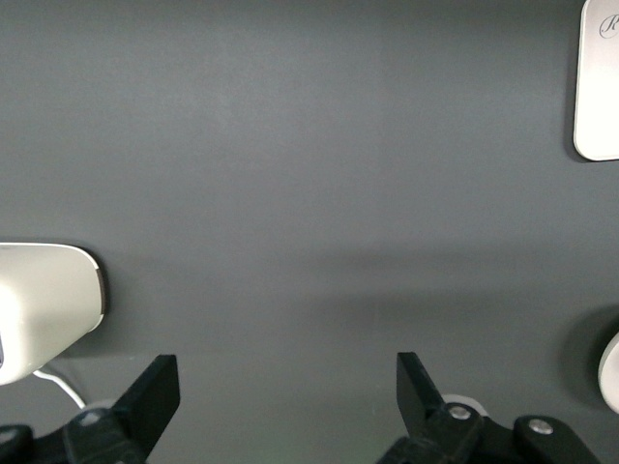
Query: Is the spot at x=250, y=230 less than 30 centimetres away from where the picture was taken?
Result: no
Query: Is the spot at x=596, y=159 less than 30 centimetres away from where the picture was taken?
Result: no
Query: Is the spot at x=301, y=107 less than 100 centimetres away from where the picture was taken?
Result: yes
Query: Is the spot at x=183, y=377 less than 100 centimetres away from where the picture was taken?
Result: yes
